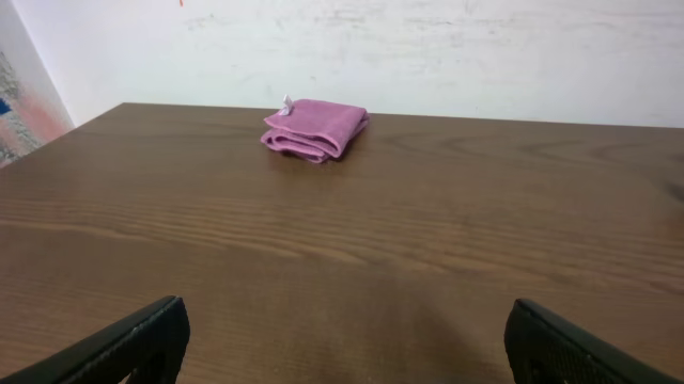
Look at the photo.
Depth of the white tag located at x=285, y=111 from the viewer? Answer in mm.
about 498 mm
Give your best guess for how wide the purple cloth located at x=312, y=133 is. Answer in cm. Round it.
about 12 cm
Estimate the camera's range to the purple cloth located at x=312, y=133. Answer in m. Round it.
about 0.45 m
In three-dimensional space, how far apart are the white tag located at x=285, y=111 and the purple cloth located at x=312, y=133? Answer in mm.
about 75 mm
